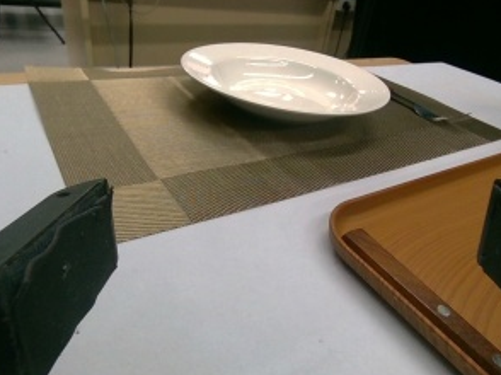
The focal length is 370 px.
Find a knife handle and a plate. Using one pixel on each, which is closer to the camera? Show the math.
Knife handle: pixel (416, 295), depth: about 17.6 cm
Plate: pixel (299, 87), depth: about 43.0 cm
Compare the depths: 17.6 < 43.0
Answer: knife handle
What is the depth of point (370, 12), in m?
1.567
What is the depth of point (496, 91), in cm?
58.3
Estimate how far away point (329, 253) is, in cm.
21.4
